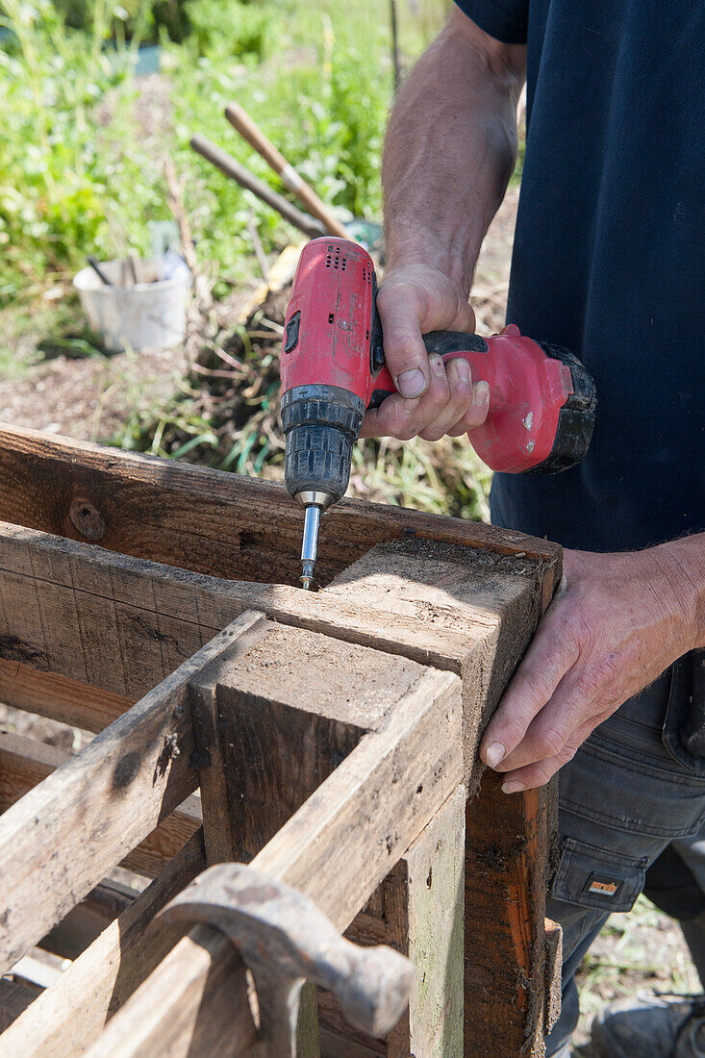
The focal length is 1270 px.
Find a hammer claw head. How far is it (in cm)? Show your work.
Position in the image: (295, 945)
Endpoints: (189, 885), (403, 1009)
Span in pixels = √((403 - 189)² + (1009 - 885)²) = 247 px
Actual span ≈ 13.0 cm
Depth = focal length · actual span / span in pixels = 1270 · 13.0 / 247 = 66.8 cm
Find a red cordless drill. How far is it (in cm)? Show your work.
Position in the image: (361, 381)
Endpoints: (282, 365), (592, 415)
Span in pixels = √((592 - 282)² + (415 - 365)²) = 314 px
Actual span ≈ 26.3 cm
Depth = focal length · actual span / span in pixels = 1270 · 26.3 / 314 = 106.4 cm
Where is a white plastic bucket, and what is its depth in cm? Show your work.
Position in the image: (136, 306)
Endpoints: (80, 297), (186, 314)
Span in pixels = √((186 - 80)² + (314 - 297)²) = 107 px
Actual span ≈ 23.6 cm
Depth = focal length · actual span / span in pixels = 1270 · 23.6 / 107 = 280.1 cm
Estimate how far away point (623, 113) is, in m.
1.073
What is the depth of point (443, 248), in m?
1.232
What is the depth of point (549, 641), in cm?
93.1
